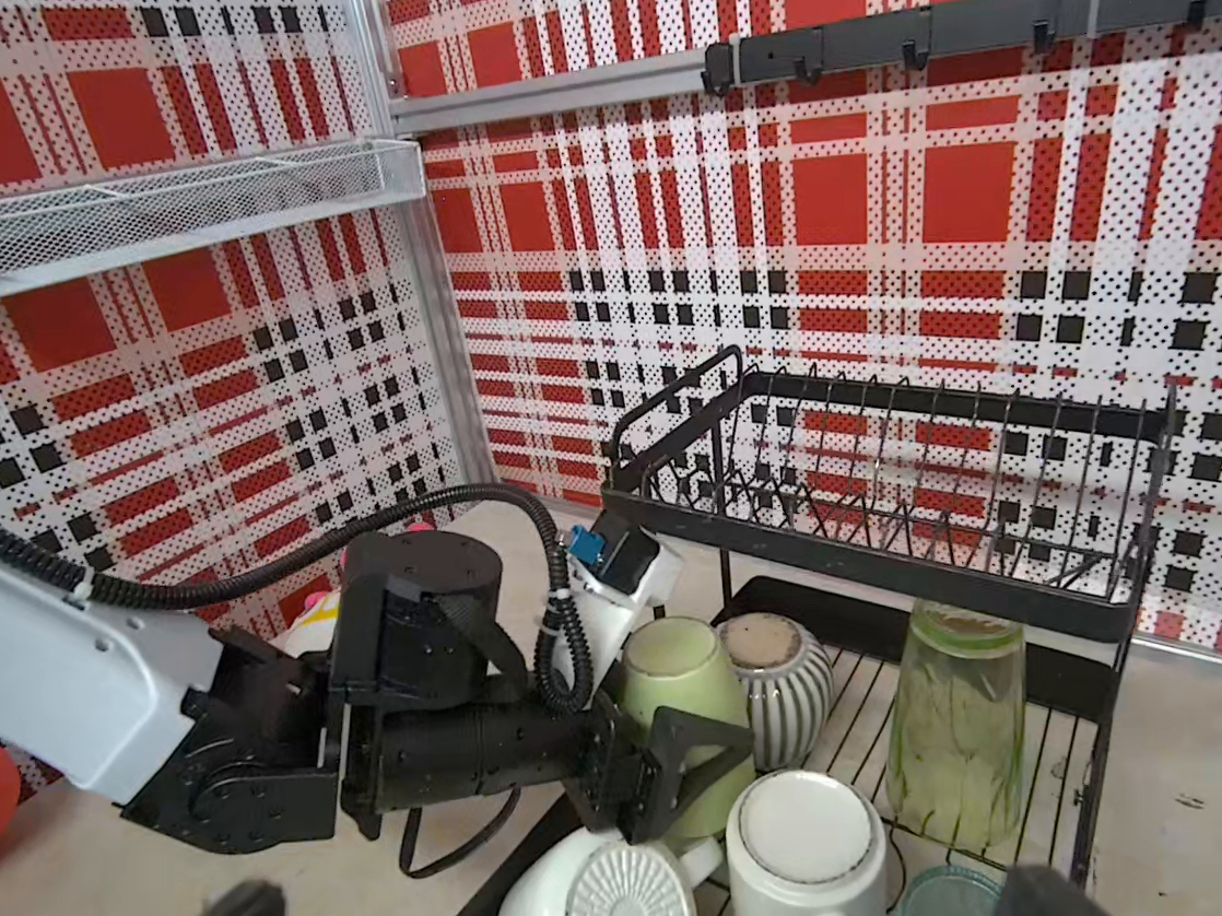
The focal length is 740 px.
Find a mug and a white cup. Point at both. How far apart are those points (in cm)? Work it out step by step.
Mug: pixel (677, 670), depth ≈ 41.1 cm
White cup: pixel (808, 843), depth ≈ 38.1 cm
Offset across the image ≈ 10.2 cm
Depth offset = 41.1 − 38.1 = 3.0 cm
Distance = √(offset across the image² + depth offset²) = √(10.2² + 3.0²) = 10.6 cm
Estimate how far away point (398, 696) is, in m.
0.333
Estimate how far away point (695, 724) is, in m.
0.396
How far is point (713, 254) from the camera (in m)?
0.741
